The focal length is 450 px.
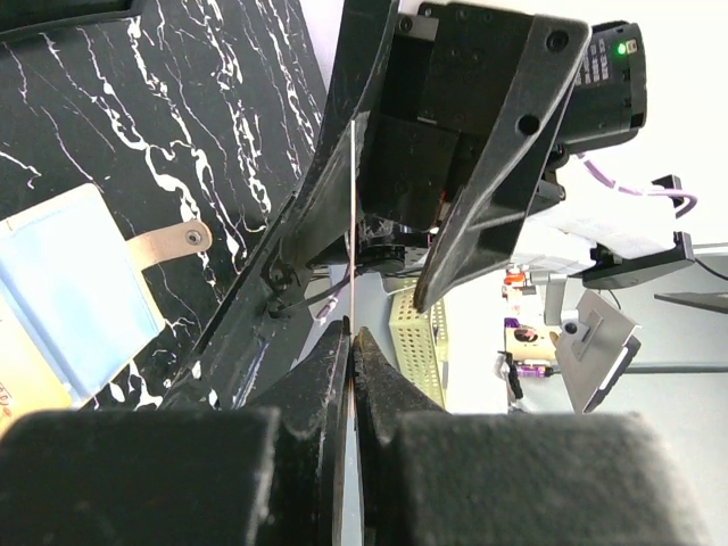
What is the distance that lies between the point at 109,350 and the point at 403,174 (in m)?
0.195

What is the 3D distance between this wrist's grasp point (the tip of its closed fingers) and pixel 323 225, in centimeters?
4.7

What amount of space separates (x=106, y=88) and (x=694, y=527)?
334 millimetres

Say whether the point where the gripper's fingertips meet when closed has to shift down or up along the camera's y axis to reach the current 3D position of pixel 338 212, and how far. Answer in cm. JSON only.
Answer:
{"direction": "up", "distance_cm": 4.5}

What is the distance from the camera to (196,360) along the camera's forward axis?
0.339 m

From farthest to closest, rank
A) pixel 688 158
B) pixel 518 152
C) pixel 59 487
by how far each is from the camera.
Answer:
pixel 688 158, pixel 518 152, pixel 59 487

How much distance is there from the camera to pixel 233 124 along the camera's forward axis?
409mm

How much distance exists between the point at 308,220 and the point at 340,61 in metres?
0.070

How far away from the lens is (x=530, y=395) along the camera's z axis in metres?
2.879

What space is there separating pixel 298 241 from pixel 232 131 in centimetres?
28.6

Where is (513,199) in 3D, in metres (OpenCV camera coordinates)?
(0.067, -0.033, 0.189)

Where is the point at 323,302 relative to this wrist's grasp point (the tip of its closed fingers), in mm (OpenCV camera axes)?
(-40, 14, 424)

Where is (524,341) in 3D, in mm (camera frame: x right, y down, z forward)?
(1057, 411, 2783)

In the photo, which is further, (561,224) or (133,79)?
(561,224)

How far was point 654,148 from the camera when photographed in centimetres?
63.2

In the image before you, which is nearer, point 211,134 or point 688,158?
point 211,134

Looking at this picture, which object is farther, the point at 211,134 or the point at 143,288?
the point at 211,134

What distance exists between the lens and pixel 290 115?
0.526 metres

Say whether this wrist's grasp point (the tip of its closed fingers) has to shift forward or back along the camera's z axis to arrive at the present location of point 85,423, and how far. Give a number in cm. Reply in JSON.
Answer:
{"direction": "back", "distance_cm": 11.6}

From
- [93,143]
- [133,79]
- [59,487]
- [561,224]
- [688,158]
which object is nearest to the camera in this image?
[59,487]

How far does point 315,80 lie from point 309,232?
1.663 feet

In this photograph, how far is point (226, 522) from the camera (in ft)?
0.096

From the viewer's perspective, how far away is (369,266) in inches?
18.73

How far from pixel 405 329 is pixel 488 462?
0.811m

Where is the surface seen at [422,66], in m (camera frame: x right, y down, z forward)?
(0.029, -0.090, 0.191)

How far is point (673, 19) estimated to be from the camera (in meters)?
0.533

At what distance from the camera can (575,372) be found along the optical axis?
2.912 ft
